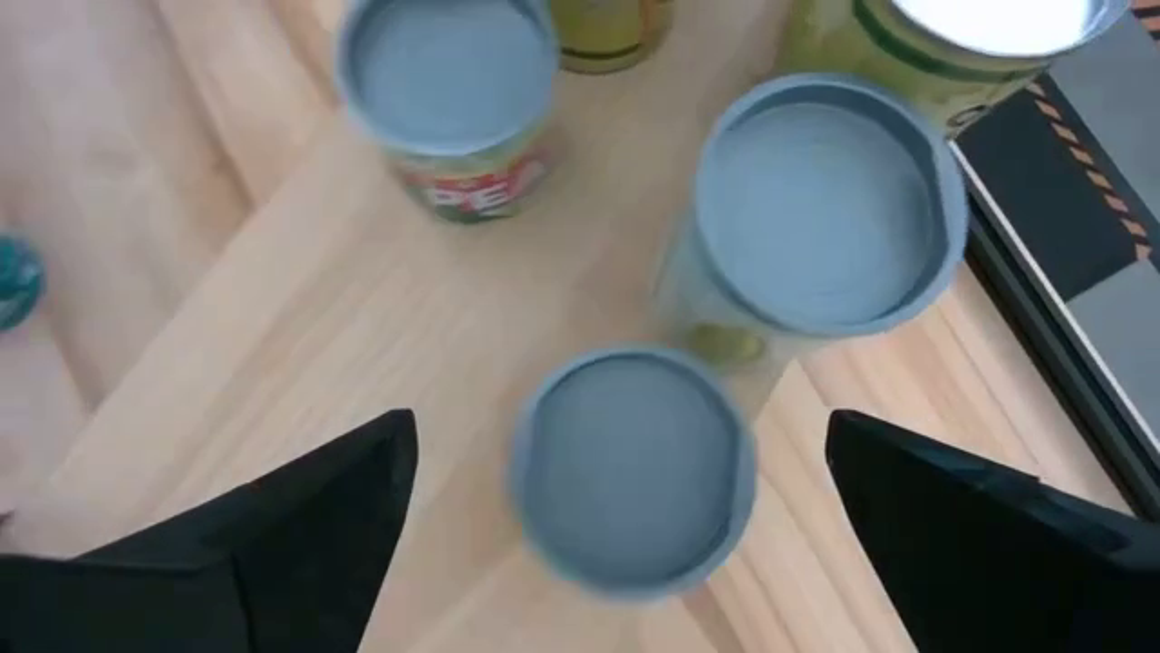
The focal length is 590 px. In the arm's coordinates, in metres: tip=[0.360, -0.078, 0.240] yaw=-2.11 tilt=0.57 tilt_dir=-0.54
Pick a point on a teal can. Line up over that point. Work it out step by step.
Teal can: at (29, 278)
Spot straight below the gripper: (614, 438)
Gap right in the picture ≈ -0.339 m
Gap up in the picture ≈ 0.097 m
Picture right, in the arm's axes = (cos(yaw), sin(yaw)) = (cos(-2.11), sin(-2.11)) = (-0.513, -0.858)
Picture up, in the arm's axes = (-sin(yaw), cos(yaw)) = (0.858, -0.513)
Move = gap right · picture right + gap up · picture up = -0.339 · (-0.513, -0.858) + 0.097 · (0.858, -0.513) = (0.257, 0.241) m
Target = tip + move = (0.360, -0.078) + (0.257, 0.241) = (0.617, 0.163) m
Distance to move = √(0.257² + 0.241²) = 0.352 m
Lined up already (within 0.02 m)? 0.352 ≥ 0.02, so no
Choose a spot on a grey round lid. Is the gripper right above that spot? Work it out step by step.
Grey round lid: at (635, 472)
Spot straight below the gripper: (614, 438)
Gap right in the picture ≈ 0.007 m
Gap up in the picture ≈ -0.009 m
Picture right, in the arm's axes = (cos(yaw), sin(yaw)) = (cos(-2.11), sin(-2.11)) = (-0.513, -0.858)
Picture up, in the arm's axes = (-sin(yaw), cos(yaw)) = (0.858, -0.513)
Move = gap right · picture right + gap up · picture up = 0.007 · (-0.513, -0.858) + (-0.009) · (0.858, -0.513) = (-0.011, -0.001) m
Target = tip + move = (0.360, -0.078) + (-0.011, -0.001) = (0.349, -0.079) m
Distance to move = √((-0.011)² + (-0.001)²) = 0.011 m
Lined up (within 0.02 m)? 0.011 < 0.02, so yes
